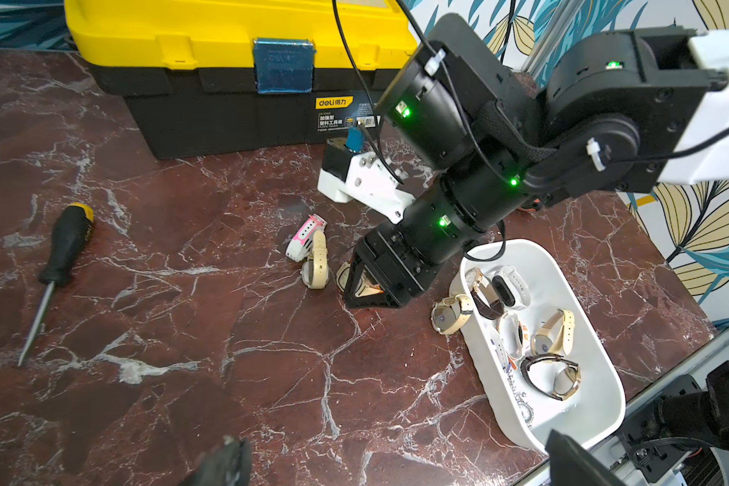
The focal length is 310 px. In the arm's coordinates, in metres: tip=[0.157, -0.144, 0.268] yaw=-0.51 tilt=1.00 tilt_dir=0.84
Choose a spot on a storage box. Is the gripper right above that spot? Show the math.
Storage box: at (213, 75)
Spot straight below the gripper: (317, 450)
Gap right in the image ≈ -0.157 m
Gap up in the image ≈ 0.333 m
Image right, in the arm's axes = (cos(yaw), sin(yaw)) = (cos(-0.51), sin(-0.51)) = (0.873, -0.488)
Image up, in the arm's axes = (-sin(yaw), cos(yaw)) = (0.488, 0.873)
Move = gap right × image right + gap up × image up = -0.157 × (0.873, -0.488) + 0.333 × (0.488, 0.873) = (0.025, 0.367) m
New position = tip + move = (0.157, -0.144) + (0.025, 0.367) = (0.182, 0.223) m
Distance to move = √(0.025² + 0.367²) = 0.368 m
Lined up (within 0.02 m)? 0.368 ≥ 0.02, so no
